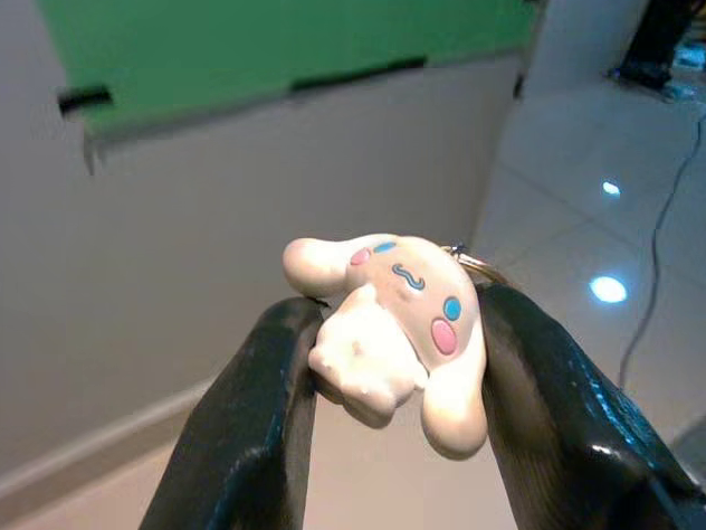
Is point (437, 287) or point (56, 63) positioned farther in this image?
point (56, 63)

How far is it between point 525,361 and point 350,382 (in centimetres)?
2.9

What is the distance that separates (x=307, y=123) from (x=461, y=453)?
49.6 centimetres

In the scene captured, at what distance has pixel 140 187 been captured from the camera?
472mm

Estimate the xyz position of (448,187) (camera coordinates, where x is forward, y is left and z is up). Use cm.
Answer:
(79.8, -16.7, 13.6)

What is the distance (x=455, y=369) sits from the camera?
0.267 ft

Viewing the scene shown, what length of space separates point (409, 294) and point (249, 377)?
0.032m

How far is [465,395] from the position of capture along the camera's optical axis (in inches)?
3.15

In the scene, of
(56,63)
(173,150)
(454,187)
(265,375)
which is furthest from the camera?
(454,187)

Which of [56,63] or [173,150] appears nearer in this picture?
[56,63]

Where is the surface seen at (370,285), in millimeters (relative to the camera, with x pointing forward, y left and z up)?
(89, -3, -4)

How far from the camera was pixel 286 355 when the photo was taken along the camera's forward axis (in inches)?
2.99

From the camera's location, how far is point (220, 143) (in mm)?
488

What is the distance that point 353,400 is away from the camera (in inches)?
3.14

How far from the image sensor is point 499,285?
97mm

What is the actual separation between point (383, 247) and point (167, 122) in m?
0.419

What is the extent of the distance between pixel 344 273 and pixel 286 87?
439 millimetres

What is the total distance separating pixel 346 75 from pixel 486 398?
49.6 centimetres

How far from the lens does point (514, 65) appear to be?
69.5 cm

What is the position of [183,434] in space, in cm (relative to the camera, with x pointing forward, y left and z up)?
(6.3, 2.3, -2.3)

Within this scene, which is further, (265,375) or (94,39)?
(94,39)

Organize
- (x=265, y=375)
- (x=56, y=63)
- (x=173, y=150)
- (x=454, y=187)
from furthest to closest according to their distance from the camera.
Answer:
(x=454, y=187) > (x=173, y=150) > (x=56, y=63) > (x=265, y=375)

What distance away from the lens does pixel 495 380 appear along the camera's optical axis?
8.3 centimetres
